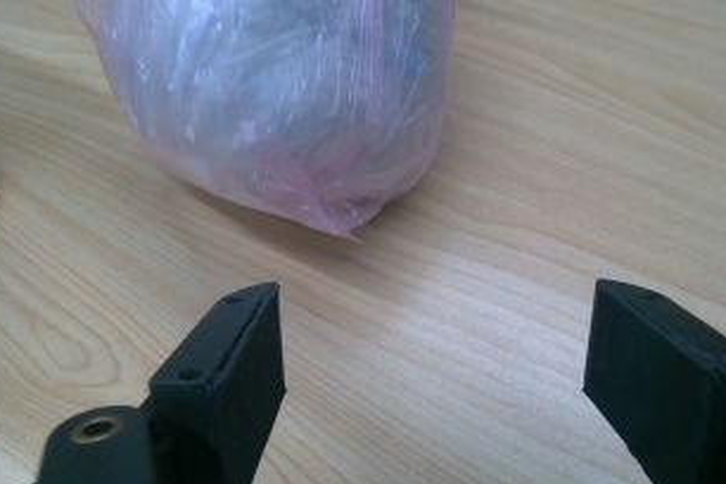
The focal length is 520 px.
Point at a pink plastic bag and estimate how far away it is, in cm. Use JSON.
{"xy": [281, 93], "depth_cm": 14.9}
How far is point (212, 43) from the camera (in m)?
0.151
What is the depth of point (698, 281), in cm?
18.7
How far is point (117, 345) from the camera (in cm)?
18.2
